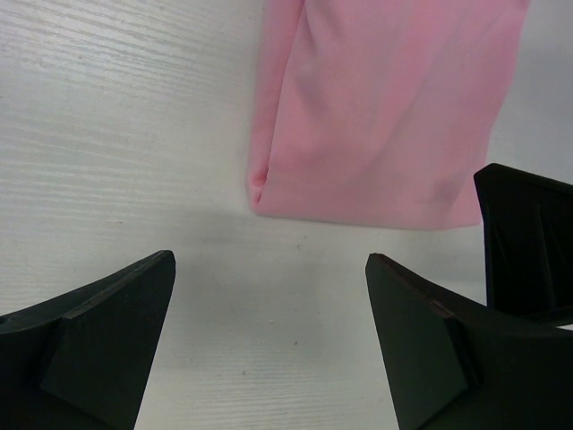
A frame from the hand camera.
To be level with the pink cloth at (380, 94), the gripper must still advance 119 millimeters.
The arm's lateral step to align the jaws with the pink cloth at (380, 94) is 67 millimeters to the right.
